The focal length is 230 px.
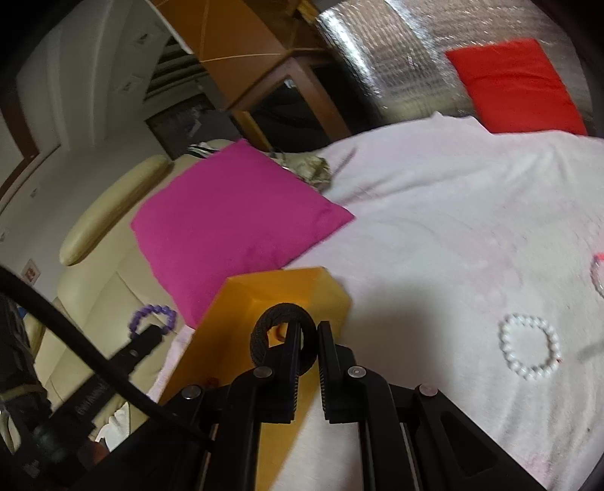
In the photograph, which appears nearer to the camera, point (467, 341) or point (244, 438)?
point (244, 438)

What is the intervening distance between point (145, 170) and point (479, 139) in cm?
93.2

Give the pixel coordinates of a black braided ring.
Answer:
(283, 336)

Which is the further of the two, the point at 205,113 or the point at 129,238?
the point at 205,113

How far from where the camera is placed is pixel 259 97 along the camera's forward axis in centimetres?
72.6

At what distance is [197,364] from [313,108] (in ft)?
2.729

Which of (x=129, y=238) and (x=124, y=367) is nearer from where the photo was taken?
(x=124, y=367)

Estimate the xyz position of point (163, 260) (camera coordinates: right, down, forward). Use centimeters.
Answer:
(-27.7, -1.1, 39.4)

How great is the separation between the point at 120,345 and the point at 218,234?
376mm

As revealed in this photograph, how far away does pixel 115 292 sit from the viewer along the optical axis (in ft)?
1.441

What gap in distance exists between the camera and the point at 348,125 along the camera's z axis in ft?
2.409

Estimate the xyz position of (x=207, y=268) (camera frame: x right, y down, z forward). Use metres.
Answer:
(-0.171, 0.003, 0.379)

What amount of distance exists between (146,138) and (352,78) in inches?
169.42

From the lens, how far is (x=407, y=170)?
0.413 meters

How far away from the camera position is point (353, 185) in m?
0.497

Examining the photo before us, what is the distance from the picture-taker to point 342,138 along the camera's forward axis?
29.82 inches

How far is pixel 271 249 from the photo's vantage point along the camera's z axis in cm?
40.0

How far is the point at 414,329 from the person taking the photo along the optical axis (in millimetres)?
200
